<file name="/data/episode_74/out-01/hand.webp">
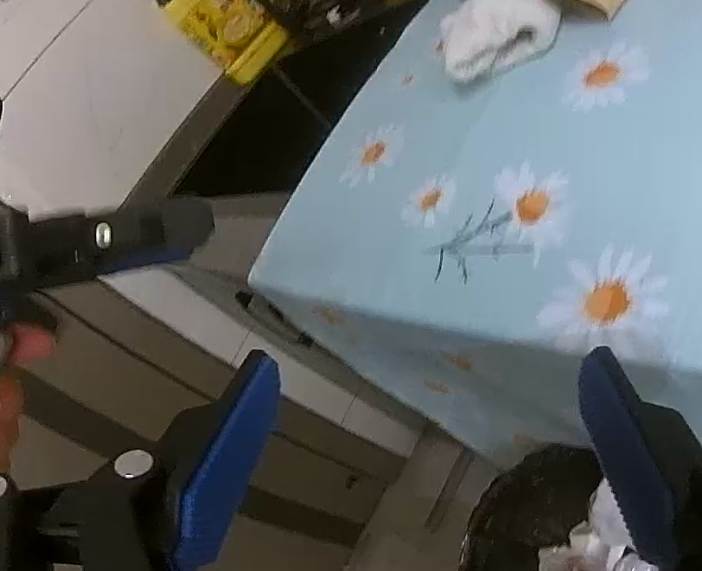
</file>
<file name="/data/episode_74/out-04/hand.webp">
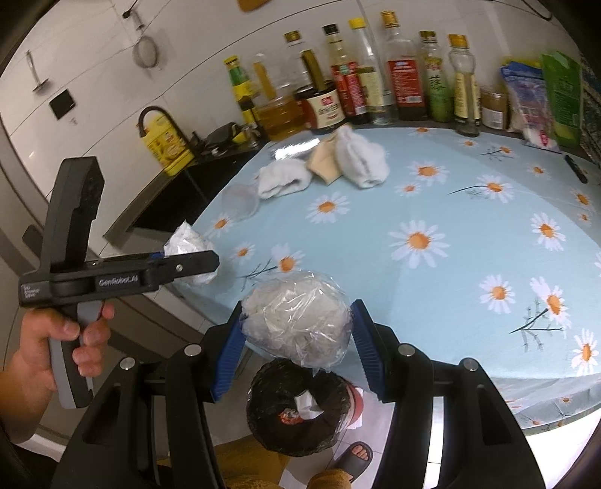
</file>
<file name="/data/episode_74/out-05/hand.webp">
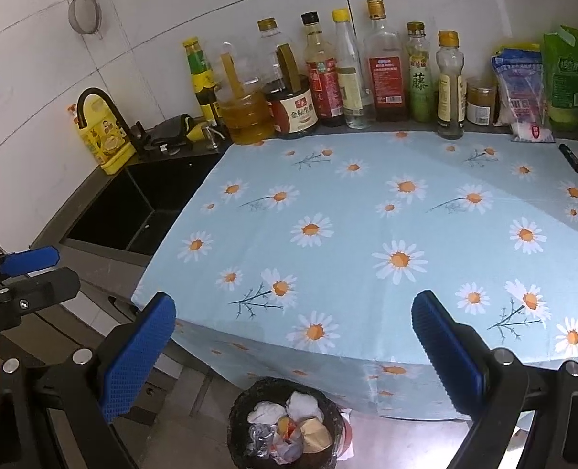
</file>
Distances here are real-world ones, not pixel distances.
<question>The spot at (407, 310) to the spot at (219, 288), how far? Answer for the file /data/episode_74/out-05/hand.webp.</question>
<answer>239 mm</answer>
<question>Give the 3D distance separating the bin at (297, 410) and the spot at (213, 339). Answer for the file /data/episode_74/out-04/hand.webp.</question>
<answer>579 mm</answer>
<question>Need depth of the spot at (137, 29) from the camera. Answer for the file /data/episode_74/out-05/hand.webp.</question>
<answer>567 mm</answer>
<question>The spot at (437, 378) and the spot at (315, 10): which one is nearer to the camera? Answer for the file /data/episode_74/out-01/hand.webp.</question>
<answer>the spot at (437, 378)</answer>
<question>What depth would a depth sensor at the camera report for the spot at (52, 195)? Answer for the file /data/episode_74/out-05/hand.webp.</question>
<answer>644 mm</answer>
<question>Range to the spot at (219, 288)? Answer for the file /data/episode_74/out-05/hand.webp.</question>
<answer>383 mm</answer>
